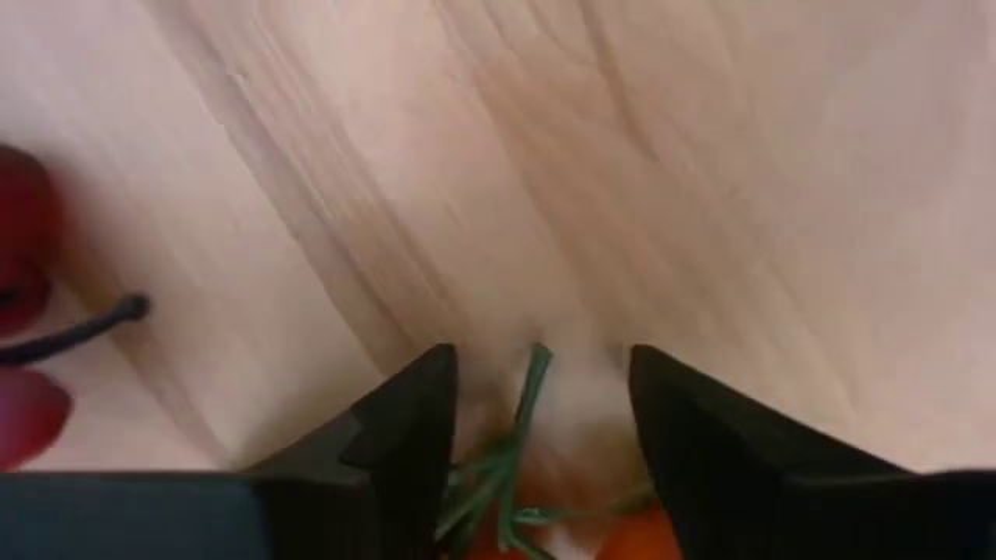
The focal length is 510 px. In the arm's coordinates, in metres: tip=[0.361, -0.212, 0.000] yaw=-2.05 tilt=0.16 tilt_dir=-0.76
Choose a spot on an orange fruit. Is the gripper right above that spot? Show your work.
Orange fruit: pixel (621, 537)
Going straight down, the gripper lands at: (548, 372)
Error right in the picture ≈ 0.018 m
Error up in the picture ≈ -0.041 m
Picture right, in the arm's axes = (cos(yaw), sin(yaw)) = (cos(-2.05), sin(-2.05)) = (-0.461, -0.887)
Picture up, in the arm's axes = (-sin(yaw), cos(yaw)) = (0.887, -0.461)
Move = error right × picture right + error up × picture up = 0.018 × (-0.461, -0.887) + (-0.041) × (0.887, -0.461) = (-0.045, 0.003) m
Goal = tip + move = (0.361, -0.212) + (-0.045, 0.003) = (0.316, -0.209) m
Distance to move = √((-0.045)² + 0.003²) = 0.045 m
Lined up (within 0.02 m)? 0.045 ≥ 0.02, so no
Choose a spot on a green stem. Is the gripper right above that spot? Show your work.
Green stem: pixel (520, 420)
Going straight down, the gripper lands at: (548, 372)
Error right in the picture ≈ -0.005 m
Error up in the picture ≈ -0.012 m
Picture right, in the arm's axes = (cos(yaw), sin(yaw)) = (cos(-2.05), sin(-2.05)) = (-0.461, -0.887)
Picture up, in the arm's axes = (-sin(yaw), cos(yaw)) = (0.887, -0.461)
Move = error right × picture right + error up × picture up = -0.005 × (-0.461, -0.887) + (-0.012) × (0.887, -0.461) = (-0.008, 0.010) m
Goal = tip + move = (0.361, -0.212) + (-0.008, 0.010) = (0.353, -0.202) m
Distance to move = √((-0.008)² + 0.010²) = 0.013 m
Lined up (within 0.02 m)? 0.013 < 0.02, so yes
